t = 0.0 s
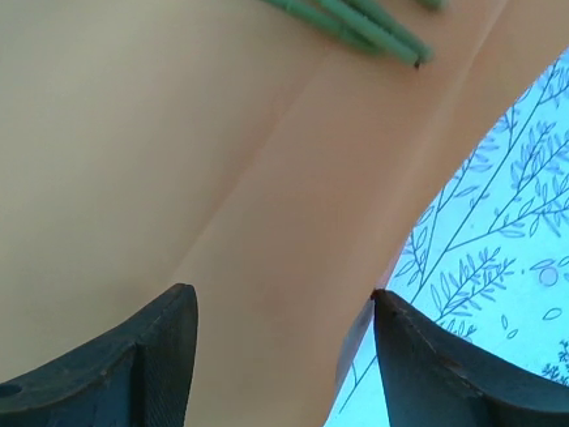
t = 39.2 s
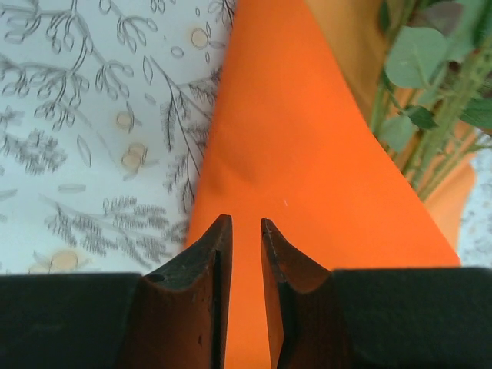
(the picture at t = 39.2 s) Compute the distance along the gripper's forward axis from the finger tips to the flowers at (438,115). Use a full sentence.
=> For the fingertips to be even with the flowers at (438,115), the arm must advance 0.082 metres.
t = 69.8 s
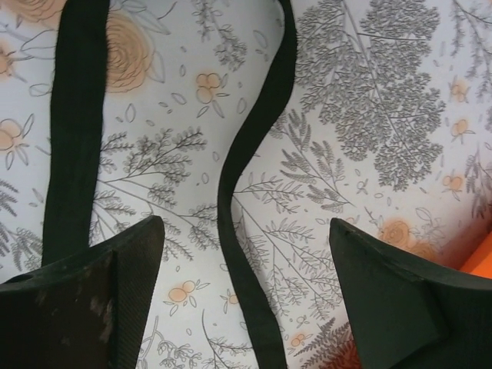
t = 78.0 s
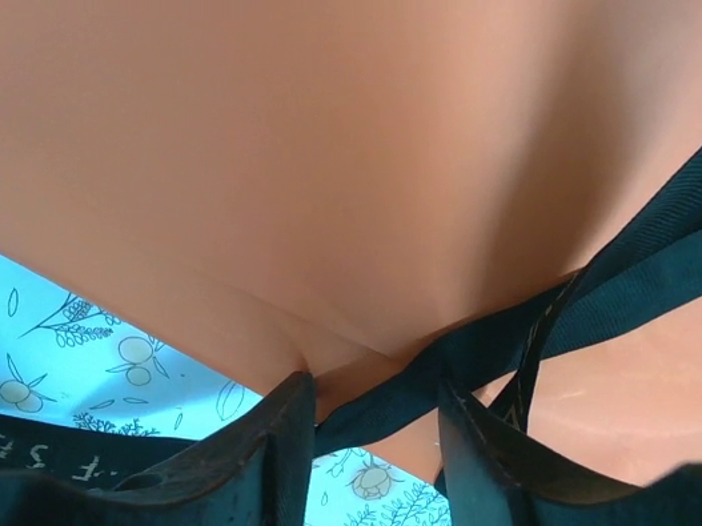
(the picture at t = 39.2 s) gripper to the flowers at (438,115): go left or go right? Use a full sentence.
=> For alignment with the flowers at (438,115), the direction of travel is right.
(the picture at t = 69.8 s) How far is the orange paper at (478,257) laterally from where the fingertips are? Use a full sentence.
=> The side offset from the fingertips to the orange paper at (478,257) works out to 0.189 metres to the right.
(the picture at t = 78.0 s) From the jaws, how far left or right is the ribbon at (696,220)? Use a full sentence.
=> Compared with the fingertips, the ribbon at (696,220) sits off to the side by 0.078 metres to the right.
